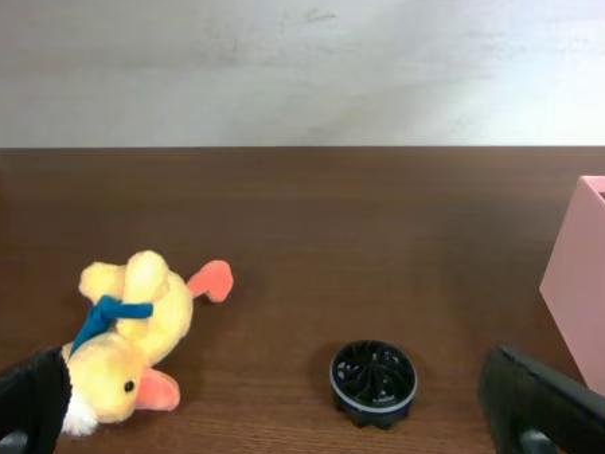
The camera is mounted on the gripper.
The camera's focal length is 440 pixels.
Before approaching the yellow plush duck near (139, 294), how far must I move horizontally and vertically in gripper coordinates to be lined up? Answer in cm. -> left: 8.8, then down: 9.4
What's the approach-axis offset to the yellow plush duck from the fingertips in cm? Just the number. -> 15.6
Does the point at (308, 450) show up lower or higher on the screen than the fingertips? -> lower
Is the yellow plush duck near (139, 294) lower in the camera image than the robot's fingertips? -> no
